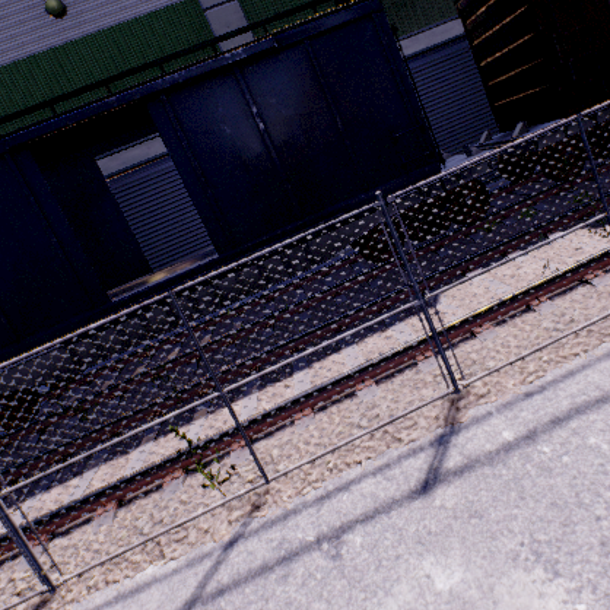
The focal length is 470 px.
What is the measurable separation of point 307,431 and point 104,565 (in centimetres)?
216

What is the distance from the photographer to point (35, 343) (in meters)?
8.94

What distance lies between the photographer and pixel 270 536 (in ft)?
13.9

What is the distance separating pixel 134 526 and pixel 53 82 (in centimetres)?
1187

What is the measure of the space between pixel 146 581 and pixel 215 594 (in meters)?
0.86

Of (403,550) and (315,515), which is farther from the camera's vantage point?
(315,515)

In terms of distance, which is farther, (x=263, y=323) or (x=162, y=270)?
(x=162, y=270)

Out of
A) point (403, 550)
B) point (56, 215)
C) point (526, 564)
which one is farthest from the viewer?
point (56, 215)

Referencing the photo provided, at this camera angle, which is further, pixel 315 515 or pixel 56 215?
pixel 56 215

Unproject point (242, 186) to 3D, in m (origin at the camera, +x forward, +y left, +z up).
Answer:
(8.43, 1.09, 2.20)

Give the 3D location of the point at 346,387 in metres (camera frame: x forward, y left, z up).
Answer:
(5.56, -0.51, -0.91)

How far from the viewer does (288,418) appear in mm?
5591

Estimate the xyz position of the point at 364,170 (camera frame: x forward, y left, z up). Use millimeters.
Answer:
(8452, -1129, 2568)

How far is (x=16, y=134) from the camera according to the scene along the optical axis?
7888 mm

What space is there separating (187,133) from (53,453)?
5426mm

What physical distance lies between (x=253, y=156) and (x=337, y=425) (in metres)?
5.22

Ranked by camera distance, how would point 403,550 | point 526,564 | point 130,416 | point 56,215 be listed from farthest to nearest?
1. point 56,215
2. point 130,416
3. point 403,550
4. point 526,564

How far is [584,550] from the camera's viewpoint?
290 cm

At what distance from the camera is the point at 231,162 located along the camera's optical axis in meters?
8.31

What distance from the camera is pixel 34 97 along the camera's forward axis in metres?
12.5

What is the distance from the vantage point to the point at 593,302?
4870 millimetres

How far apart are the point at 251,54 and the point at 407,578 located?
7.70 meters

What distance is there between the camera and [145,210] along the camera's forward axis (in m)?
13.6
